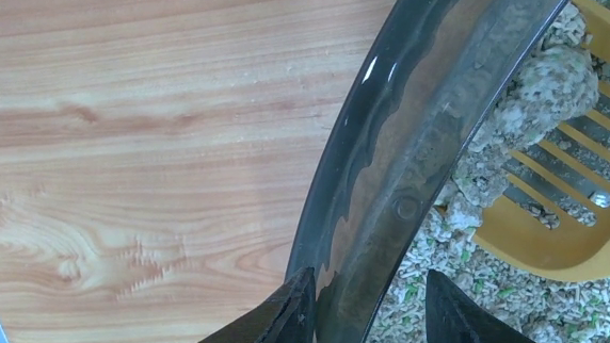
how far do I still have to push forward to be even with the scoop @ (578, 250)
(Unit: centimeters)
3.1 cm
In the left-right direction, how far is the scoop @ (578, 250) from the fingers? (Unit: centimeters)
right 8.6 cm
